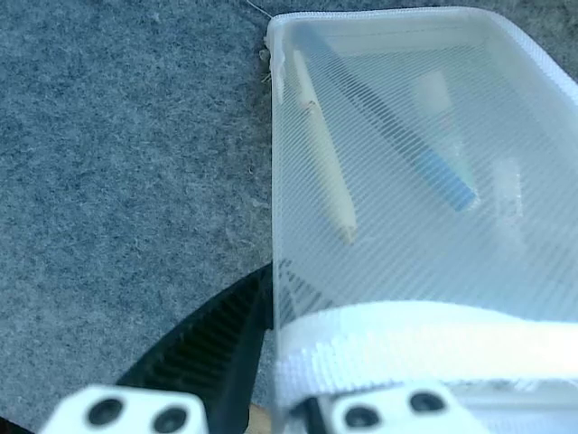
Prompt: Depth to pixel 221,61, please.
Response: about 25.9 centimetres

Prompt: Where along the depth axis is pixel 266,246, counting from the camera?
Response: about 27.9 centimetres

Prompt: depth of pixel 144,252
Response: about 27.9 centimetres

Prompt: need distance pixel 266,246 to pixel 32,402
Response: about 20.5 centimetres

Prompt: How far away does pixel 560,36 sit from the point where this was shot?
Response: about 24.4 centimetres

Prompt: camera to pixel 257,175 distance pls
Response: about 27.1 centimetres

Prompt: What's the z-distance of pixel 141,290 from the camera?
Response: about 28.2 centimetres

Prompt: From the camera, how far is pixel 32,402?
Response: about 29.4 centimetres

